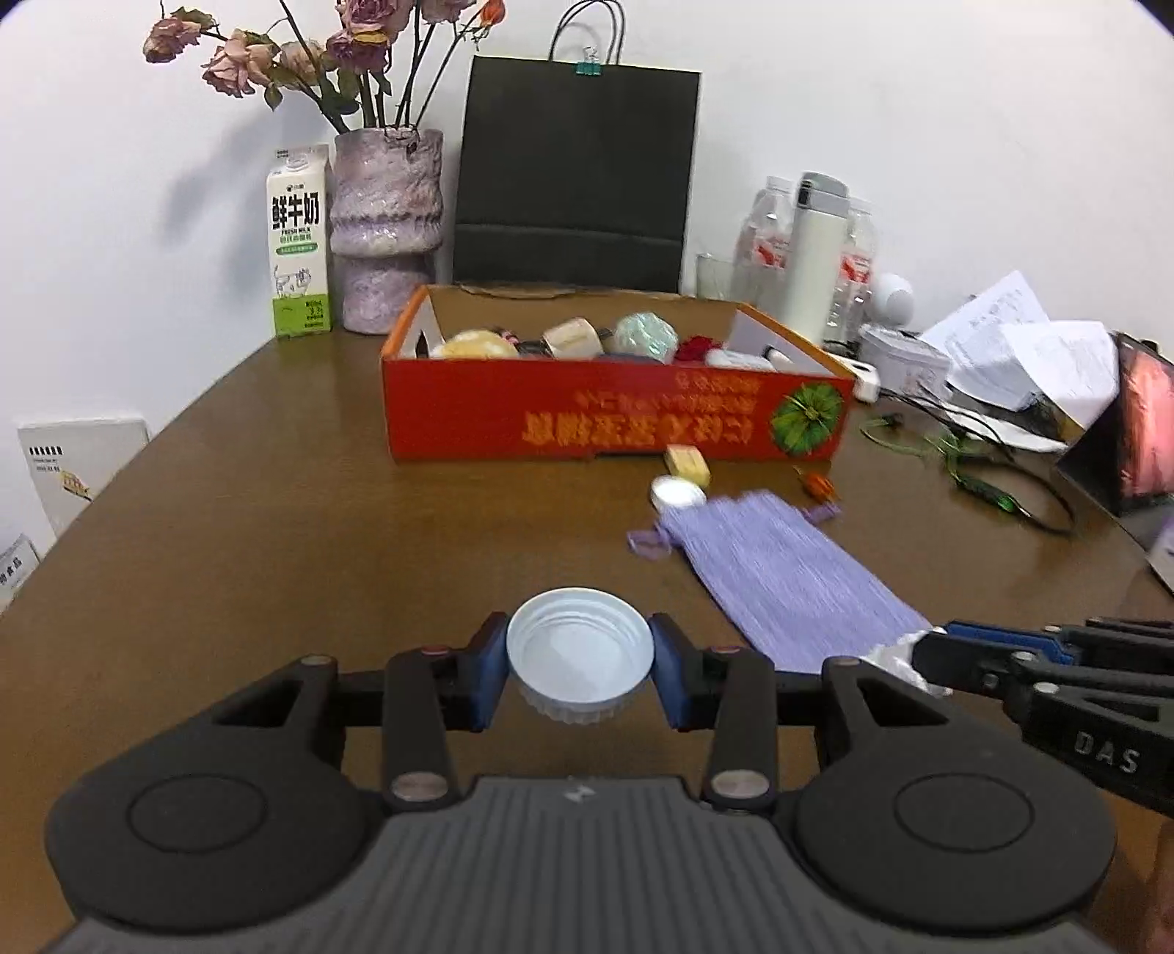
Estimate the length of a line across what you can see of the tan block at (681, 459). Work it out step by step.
Physical size ~ 3.2 cm
Edges: (665, 453), (710, 472)
Apparent size = sqrt((710 - 665)**2 + (472 - 453)**2) = 49 px
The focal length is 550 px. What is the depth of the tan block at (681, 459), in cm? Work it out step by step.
Distance from the camera = focal length * physical size / apparent size = 550 * 3.2 / 49 = 35.9 cm
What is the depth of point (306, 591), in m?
0.235
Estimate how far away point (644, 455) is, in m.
0.372
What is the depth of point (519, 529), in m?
0.292
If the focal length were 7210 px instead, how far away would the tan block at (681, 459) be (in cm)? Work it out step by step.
Distance from the camera = focal length * physical size / apparent size = 7210 * 3.2 / 49 = 470.9 cm
